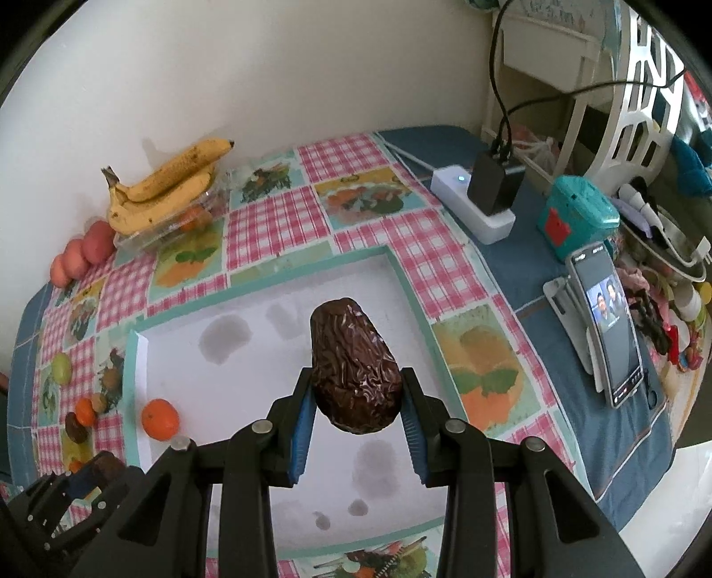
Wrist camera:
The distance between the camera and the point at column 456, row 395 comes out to 0.174 m.
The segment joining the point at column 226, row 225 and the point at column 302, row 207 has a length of 0.105 m.
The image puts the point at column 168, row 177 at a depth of 0.274 m.
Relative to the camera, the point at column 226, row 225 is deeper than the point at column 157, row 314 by 0.093 m.
